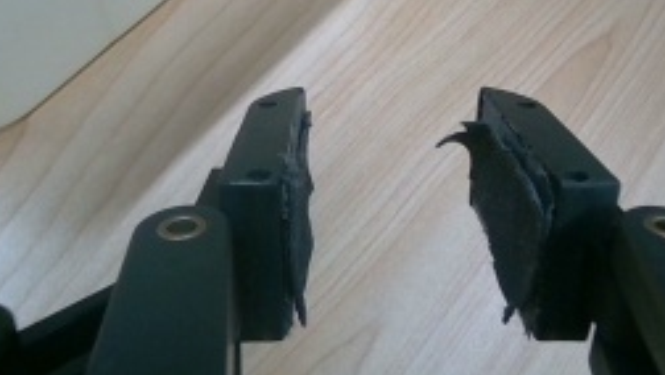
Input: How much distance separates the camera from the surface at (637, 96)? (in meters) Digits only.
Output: 0.205
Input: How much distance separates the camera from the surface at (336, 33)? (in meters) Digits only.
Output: 0.195
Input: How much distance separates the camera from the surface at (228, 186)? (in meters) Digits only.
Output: 0.077
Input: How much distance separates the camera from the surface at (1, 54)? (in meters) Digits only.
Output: 0.139
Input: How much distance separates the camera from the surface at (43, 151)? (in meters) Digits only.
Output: 0.169
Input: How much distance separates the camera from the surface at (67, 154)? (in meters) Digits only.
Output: 0.170
